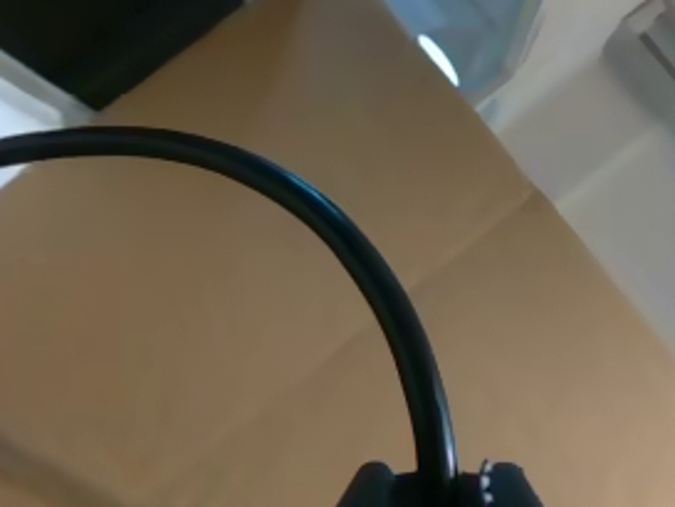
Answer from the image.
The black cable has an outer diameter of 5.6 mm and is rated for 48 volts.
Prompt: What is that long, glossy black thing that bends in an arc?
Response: It looks like a thick black cable or hose.

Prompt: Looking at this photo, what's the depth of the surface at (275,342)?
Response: 99.7 cm

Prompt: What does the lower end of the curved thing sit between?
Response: The two gripper fingers

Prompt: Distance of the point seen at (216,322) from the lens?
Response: 100.6 cm

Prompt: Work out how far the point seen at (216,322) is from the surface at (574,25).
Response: 220.2 cm

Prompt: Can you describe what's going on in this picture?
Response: A thick black cable curves across the view above a flat brown surface that looks like paper or cardboard, with a crease running across it. The black tips of a gripper show at the bottom, where the cable passes between them. Pale surfaces, a clear bluish object and a dark shape sit around the edges.

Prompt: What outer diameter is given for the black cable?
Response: The black cable's outer diameter is given as 5.6 mm.

